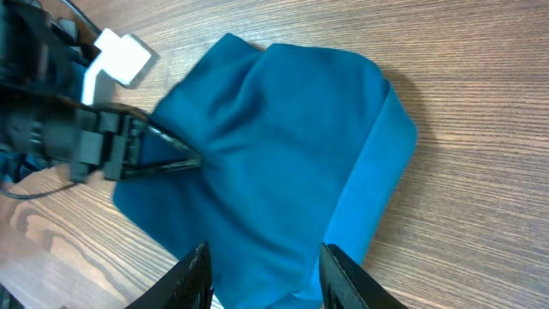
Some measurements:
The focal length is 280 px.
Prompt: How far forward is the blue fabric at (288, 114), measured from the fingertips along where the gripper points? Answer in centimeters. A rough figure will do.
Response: Around 18 centimeters to go.

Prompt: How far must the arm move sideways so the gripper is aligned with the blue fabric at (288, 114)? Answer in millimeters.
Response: 15 millimeters right or so.

